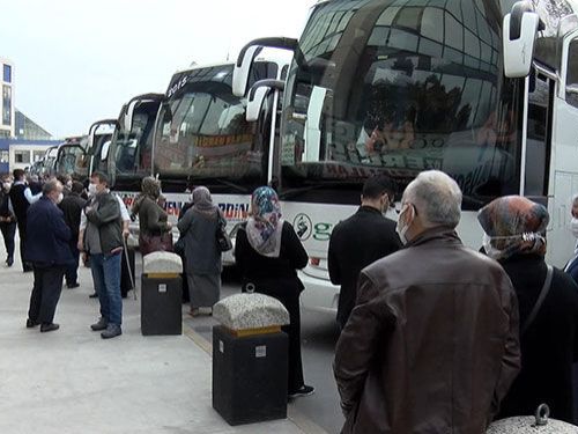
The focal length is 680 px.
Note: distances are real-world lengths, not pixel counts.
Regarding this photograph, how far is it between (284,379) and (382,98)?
3065 mm

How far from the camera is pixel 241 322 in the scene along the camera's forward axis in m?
5.05

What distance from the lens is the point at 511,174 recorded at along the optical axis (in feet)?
20.1

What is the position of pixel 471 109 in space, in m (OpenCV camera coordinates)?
(1.67, -0.99, 6.29)

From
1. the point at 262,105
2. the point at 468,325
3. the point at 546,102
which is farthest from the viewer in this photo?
the point at 262,105

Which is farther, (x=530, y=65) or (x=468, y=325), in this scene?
(x=530, y=65)

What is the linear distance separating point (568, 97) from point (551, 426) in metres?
5.55

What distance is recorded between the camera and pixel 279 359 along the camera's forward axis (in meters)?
5.17

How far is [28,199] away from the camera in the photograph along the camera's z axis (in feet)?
39.0

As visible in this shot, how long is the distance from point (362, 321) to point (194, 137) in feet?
32.3

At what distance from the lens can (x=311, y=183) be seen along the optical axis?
7159mm

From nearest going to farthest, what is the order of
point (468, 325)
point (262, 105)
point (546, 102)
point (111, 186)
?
point (468, 325), point (546, 102), point (262, 105), point (111, 186)

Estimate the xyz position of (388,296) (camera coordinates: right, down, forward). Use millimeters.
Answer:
(367, 293, 2508)

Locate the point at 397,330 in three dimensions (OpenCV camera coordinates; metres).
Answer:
(0.40, 0.42, 2.52)

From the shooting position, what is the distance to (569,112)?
7363 millimetres

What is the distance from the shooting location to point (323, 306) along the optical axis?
273 inches

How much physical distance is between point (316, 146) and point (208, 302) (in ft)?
9.87

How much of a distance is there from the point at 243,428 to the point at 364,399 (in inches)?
98.7

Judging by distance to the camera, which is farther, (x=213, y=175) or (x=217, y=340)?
(x=213, y=175)

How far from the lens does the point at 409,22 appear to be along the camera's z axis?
22.2 feet

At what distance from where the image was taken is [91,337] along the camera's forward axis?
7.72 metres

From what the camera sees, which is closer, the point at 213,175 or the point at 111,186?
the point at 213,175

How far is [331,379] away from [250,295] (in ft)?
5.28
